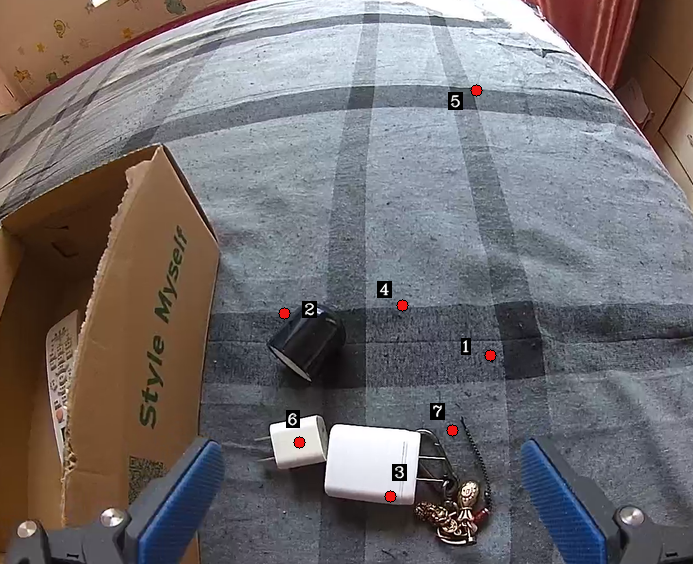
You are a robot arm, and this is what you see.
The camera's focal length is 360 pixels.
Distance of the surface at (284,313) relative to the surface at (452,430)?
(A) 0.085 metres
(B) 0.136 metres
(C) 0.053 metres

B

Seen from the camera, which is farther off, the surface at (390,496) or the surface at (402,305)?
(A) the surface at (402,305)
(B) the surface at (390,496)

A

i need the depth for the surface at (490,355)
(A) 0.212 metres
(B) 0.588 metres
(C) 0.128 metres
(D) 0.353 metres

A

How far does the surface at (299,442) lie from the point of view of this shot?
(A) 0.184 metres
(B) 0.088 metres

A

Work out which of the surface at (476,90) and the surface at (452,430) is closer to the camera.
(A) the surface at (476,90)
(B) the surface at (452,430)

B

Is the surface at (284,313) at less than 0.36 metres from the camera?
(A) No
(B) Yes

B

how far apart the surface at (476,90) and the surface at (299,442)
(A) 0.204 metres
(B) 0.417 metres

B

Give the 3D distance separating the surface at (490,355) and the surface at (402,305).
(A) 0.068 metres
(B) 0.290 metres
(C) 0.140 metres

A

